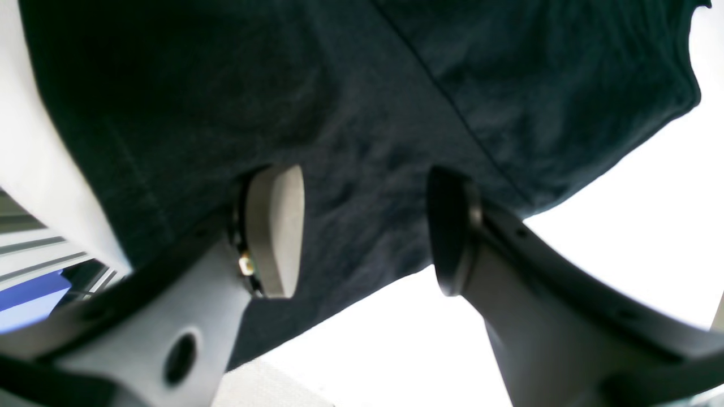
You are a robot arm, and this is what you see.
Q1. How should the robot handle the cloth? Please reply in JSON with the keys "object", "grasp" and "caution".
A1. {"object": "dark cloth", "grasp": "pinch an edge or a raised fold between the fingertips", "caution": "lift slowly so it doesn't slip or bunch up"}

Q2. Taking depth into account, what's the distance between the dark fabric at (362, 141) and point (477, 169) in inches?
A2. 2.6 inches

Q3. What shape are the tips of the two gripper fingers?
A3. They are flat, narrow pads with rounded corners.

Q4. Next: point (477, 169) or point (63, 90), which is closer to the camera?
A4. point (63, 90)

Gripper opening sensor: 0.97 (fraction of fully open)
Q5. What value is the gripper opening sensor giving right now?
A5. 0.97 of fully open

Q6. What distance is the dark fabric at (362, 141) from the camera at in inches?
A6. 5.8 inches

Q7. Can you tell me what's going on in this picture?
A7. A two-fingered gripper is held open over a dark, seamed piece of fabric lying on a white surface.

